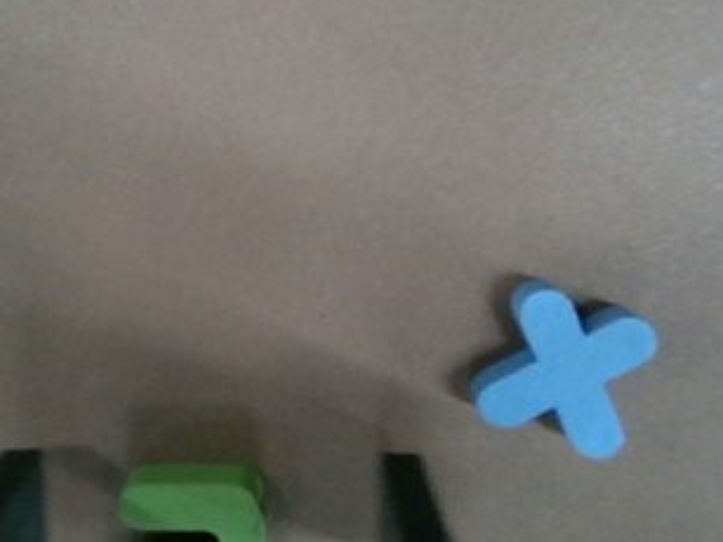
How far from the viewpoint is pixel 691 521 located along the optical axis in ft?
0.548

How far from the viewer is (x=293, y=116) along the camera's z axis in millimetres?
147

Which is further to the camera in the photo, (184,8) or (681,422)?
(681,422)

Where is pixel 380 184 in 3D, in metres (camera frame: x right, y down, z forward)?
(0.003, -0.014, 0.151)

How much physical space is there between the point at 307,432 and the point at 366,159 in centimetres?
4.9

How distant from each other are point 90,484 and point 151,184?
0.055 m

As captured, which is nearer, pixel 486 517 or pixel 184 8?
pixel 184 8

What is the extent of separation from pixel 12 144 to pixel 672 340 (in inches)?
4.51

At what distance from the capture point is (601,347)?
151mm

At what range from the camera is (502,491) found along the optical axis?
0.541 ft

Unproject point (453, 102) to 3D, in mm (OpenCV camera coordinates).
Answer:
(15, -27, 148)

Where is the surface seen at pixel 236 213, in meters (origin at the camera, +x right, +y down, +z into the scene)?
(-0.021, -0.010, 0.151)

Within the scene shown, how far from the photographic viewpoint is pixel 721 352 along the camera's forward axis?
16.0cm

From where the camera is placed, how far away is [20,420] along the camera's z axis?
0.159 m

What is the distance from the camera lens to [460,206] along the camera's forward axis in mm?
152

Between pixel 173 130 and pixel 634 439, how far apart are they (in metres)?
0.094

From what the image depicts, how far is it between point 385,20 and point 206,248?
4.8 centimetres

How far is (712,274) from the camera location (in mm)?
156

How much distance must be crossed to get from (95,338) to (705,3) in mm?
114

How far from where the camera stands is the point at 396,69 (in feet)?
0.479
